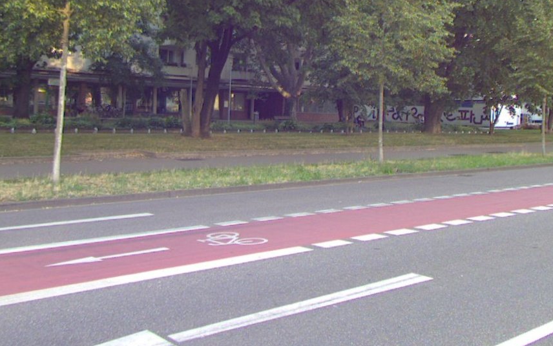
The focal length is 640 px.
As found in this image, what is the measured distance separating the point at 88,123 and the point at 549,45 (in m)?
20.9

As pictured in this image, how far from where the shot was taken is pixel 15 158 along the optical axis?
52.0 feet

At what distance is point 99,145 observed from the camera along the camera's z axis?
19.2 m

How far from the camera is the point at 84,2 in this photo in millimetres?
10964

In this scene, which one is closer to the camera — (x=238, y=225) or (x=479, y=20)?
(x=238, y=225)

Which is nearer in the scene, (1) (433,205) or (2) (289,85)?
(1) (433,205)

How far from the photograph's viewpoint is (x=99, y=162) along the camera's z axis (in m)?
16.7

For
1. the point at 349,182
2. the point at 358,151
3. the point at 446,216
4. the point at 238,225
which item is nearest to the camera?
the point at 238,225

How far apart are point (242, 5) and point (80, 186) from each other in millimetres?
7816

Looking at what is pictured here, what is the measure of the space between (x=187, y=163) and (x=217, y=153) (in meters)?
3.04

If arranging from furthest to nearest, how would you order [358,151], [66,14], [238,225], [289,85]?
[289,85]
[358,151]
[66,14]
[238,225]

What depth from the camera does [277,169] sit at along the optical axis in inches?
639

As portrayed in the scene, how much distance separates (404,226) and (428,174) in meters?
9.09

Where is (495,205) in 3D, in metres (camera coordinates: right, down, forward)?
(3.80, 0.53, 11.46)

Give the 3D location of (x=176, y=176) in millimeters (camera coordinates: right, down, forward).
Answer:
(-2316, 63, 14712)

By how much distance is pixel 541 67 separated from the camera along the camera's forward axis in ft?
84.7

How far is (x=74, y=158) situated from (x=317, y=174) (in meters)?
6.56

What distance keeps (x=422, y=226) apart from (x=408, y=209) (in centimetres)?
154

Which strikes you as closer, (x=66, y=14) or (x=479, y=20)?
(x=66, y=14)

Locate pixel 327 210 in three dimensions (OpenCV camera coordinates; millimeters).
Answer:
(820, 572, 10505)

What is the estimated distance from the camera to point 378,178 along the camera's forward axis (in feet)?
54.5

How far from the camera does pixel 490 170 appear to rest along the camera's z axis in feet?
65.1

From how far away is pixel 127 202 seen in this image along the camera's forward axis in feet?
36.8
